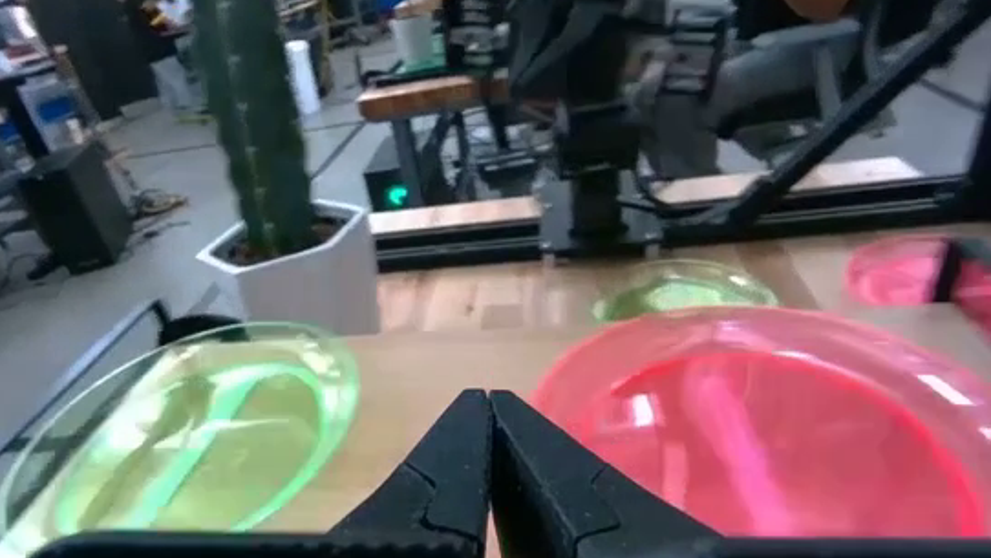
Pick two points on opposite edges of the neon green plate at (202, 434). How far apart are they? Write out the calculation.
Real span ≈ 15.1 cm
Opposite edges: (28, 447), (352, 417)
Span in pixels = √((352 - 28)² + (447 - 417)²) = 325 px
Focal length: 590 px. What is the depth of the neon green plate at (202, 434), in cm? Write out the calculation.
Depth = focal length · real span / span in pixels = 590 · 15.1 / 325 = 27.4 cm
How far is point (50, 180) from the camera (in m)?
3.19
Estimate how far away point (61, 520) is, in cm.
24.6
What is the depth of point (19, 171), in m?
3.35
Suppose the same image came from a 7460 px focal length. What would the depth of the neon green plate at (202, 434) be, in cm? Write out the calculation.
Depth = focal length · real span / span in pixels = 7460 · 15.1 / 325 = 346.6 cm
